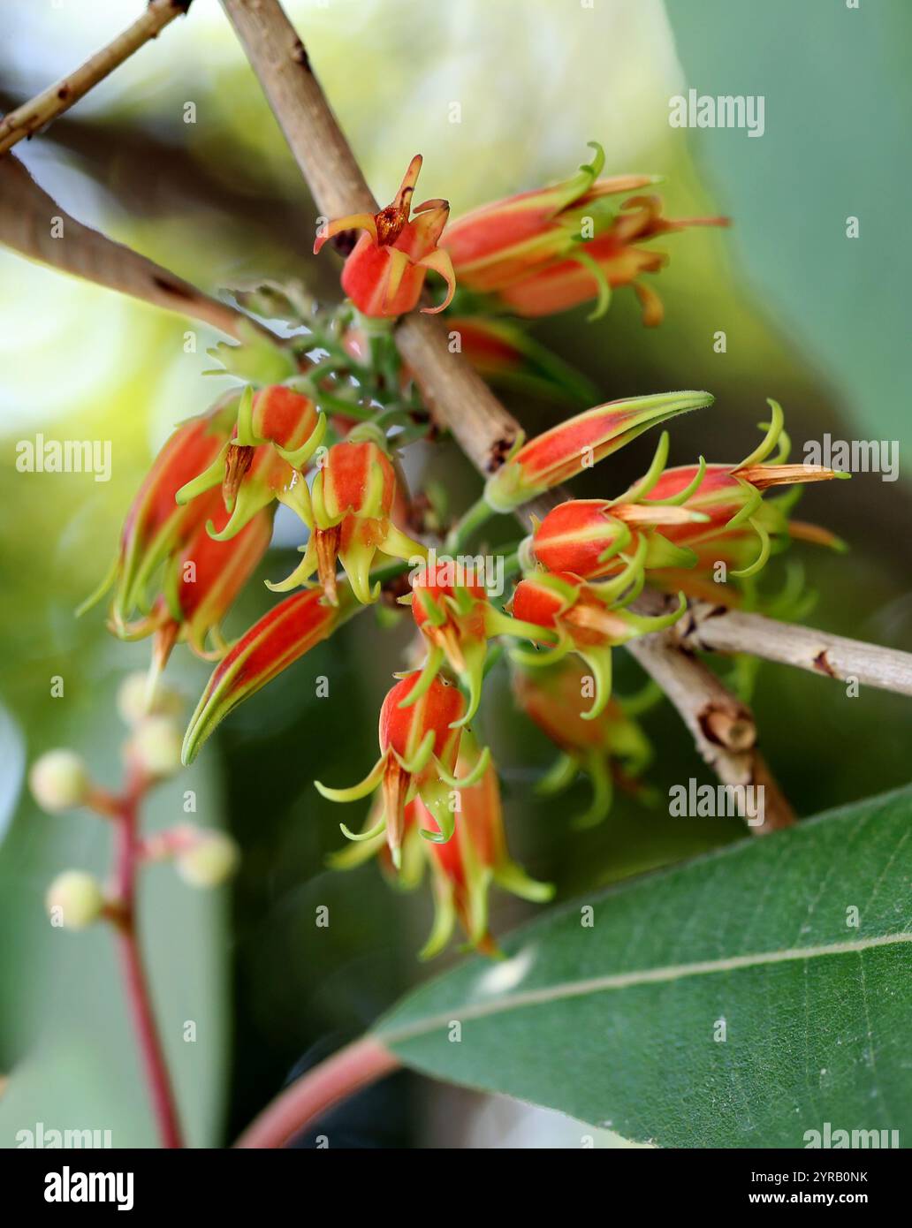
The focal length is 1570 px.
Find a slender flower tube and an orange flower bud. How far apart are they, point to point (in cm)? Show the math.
Slender flower tube: pixel (565, 245), depth ≈ 21.6 cm
Orange flower bud: pixel (581, 443), depth ≈ 18.8 cm
Offset across the image ≈ 3.0 cm
Depth offset = 21.6 − 18.8 = 2.8 cm
Total distance = √(offset across the image² + depth offset²) = √(3.0² + 2.8²) = 4.1 cm
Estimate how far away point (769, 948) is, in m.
0.206
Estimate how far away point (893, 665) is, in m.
0.175
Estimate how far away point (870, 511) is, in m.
0.321
